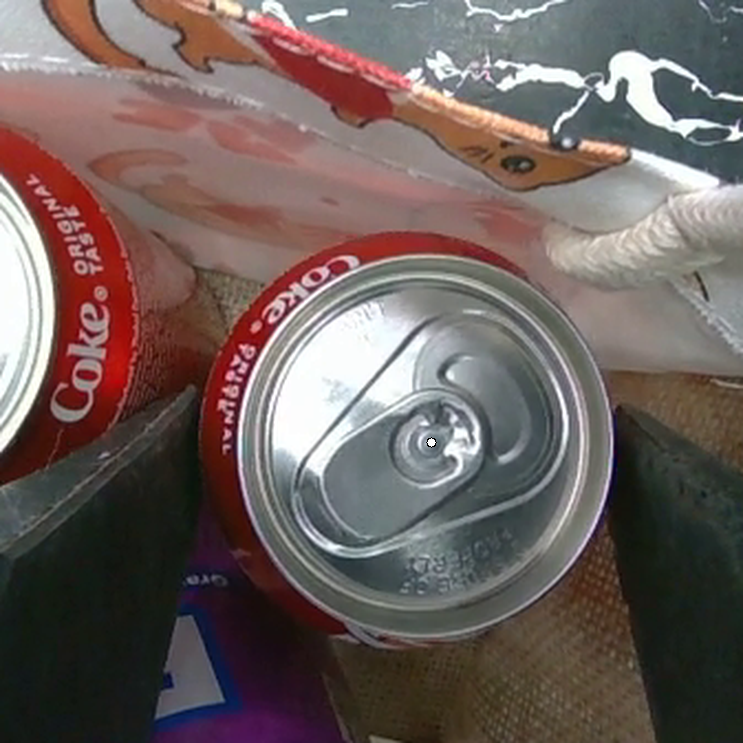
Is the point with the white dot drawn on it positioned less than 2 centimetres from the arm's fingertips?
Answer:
nope
